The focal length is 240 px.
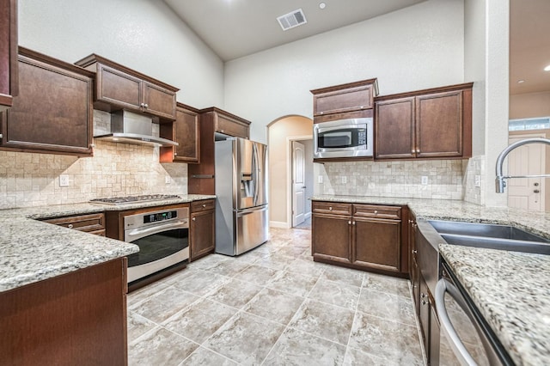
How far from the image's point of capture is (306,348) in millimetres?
1666

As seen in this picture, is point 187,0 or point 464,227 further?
point 187,0

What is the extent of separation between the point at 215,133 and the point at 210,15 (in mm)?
1839

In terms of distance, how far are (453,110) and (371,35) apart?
1.72 meters

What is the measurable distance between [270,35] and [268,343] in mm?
4352

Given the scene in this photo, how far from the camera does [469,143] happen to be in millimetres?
2625

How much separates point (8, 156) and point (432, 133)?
4351 mm

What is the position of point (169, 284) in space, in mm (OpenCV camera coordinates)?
(-1155, 1117, 2602)

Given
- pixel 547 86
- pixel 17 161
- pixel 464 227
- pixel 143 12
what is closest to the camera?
pixel 464 227

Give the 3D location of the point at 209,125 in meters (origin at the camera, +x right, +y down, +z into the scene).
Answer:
(-1.02, -0.89, 3.68)

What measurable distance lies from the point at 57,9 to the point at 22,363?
10.6 ft

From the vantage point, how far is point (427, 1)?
319 cm

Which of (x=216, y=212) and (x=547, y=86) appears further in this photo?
(x=547, y=86)

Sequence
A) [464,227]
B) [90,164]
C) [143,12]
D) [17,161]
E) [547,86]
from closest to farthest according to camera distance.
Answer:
1. [464,227]
2. [17,161]
3. [90,164]
4. [143,12]
5. [547,86]

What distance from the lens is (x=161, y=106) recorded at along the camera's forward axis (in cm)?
303

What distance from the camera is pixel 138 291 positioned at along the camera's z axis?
2.45 metres

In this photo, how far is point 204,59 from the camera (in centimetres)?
436

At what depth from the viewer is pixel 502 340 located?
1.33 ft

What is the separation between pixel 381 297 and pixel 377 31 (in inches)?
142

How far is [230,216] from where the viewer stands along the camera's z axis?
350 centimetres

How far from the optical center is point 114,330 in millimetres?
900

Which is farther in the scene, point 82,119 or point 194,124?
point 194,124

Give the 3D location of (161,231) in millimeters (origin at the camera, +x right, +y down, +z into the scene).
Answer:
(-1301, 555, 2709)
